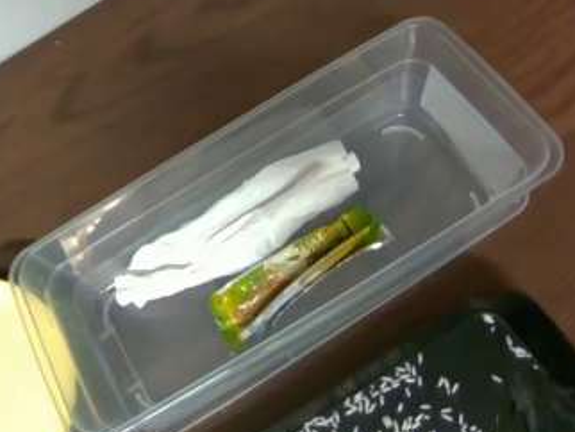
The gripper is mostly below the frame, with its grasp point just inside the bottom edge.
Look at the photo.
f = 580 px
- range to the white tissue seen at (306, 182) from gripper tips: 339 mm
